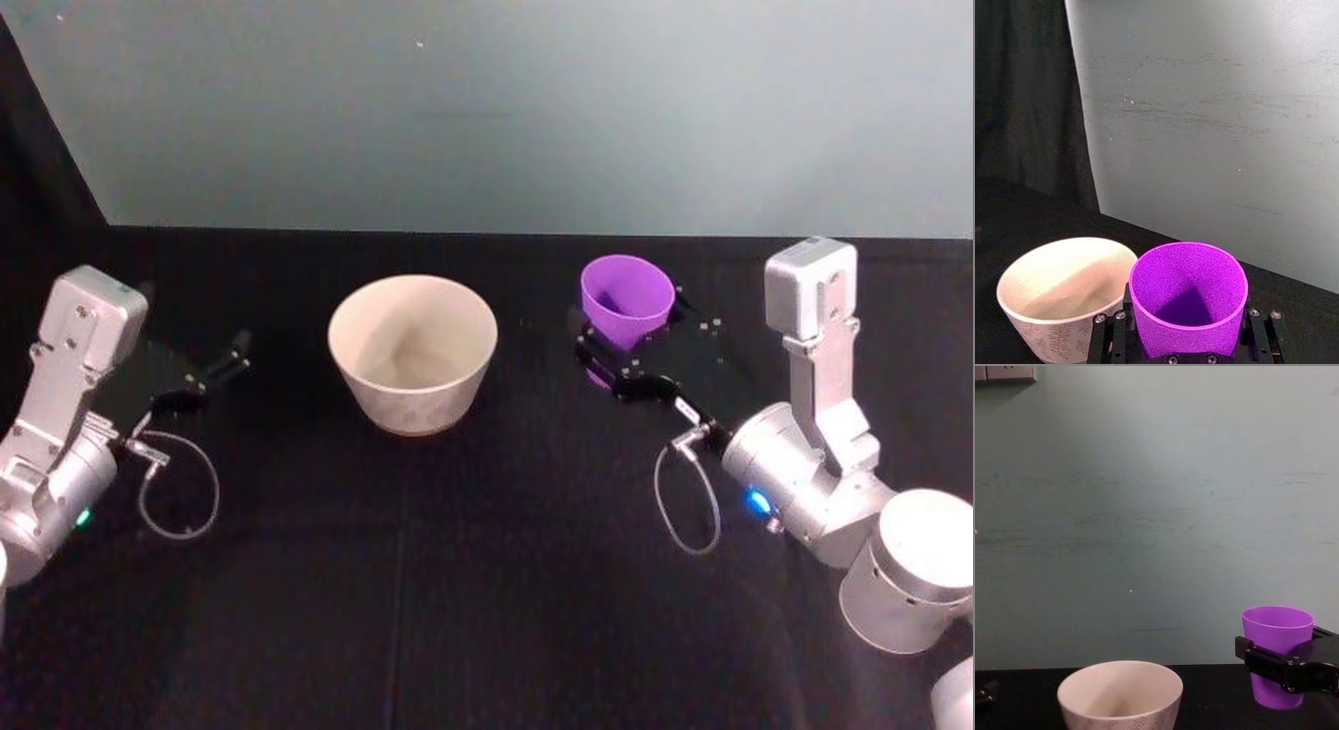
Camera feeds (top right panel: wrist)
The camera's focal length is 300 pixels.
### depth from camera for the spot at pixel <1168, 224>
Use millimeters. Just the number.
895

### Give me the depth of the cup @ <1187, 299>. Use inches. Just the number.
6.3

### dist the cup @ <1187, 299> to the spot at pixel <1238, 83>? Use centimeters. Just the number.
59.7

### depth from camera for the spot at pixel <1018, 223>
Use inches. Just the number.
22.3

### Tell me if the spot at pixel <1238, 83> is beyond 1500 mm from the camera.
no

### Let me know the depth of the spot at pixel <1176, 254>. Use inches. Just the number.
6.1

